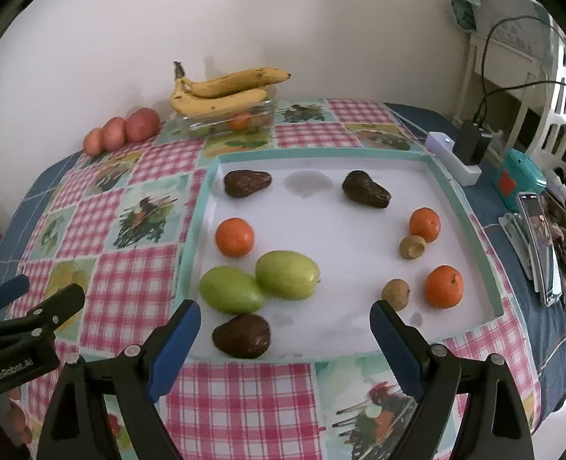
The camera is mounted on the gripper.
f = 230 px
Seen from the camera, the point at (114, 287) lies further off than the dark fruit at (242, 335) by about 56 millimetres.
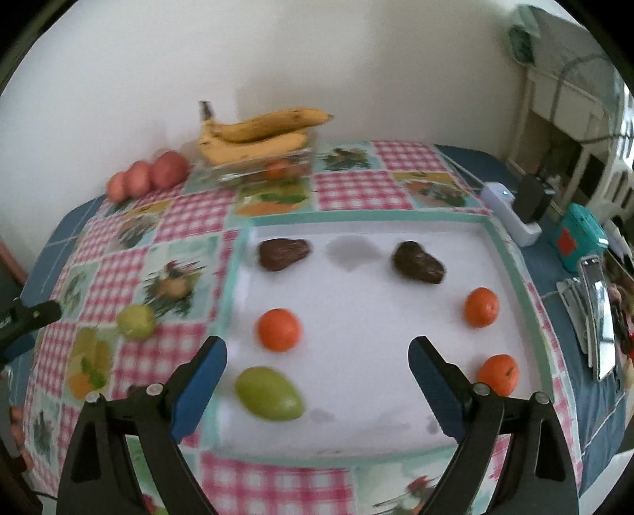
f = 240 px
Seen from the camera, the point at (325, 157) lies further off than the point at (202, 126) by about 97 millimetres.
